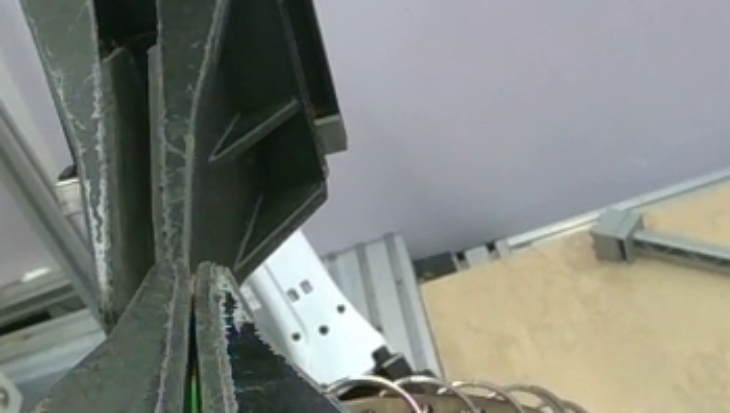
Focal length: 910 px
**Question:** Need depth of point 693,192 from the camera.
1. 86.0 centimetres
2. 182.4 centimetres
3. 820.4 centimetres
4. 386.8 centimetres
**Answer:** 1

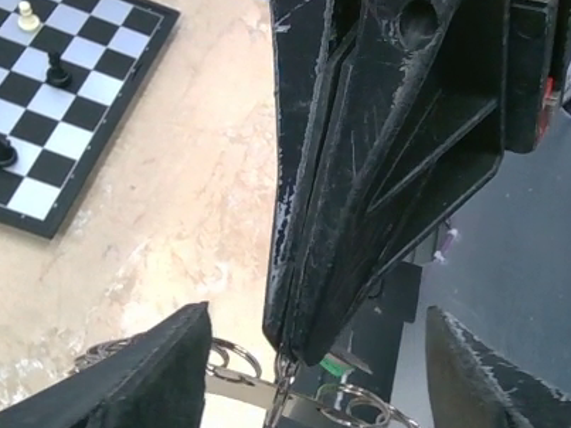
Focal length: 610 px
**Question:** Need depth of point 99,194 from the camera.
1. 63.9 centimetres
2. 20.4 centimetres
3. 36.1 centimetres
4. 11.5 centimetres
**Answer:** 1

